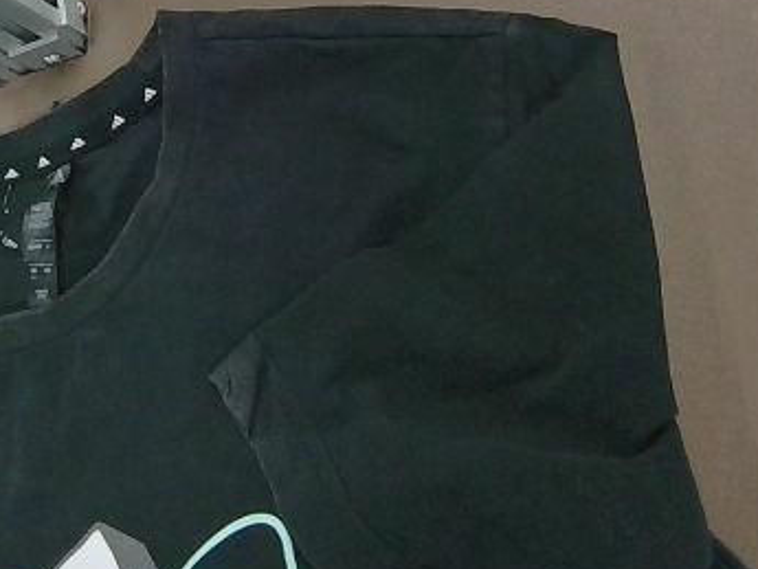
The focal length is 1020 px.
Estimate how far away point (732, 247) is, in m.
0.336
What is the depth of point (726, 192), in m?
0.341
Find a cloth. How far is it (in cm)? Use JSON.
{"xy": [348, 297], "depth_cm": 36.9}
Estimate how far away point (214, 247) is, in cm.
40.7
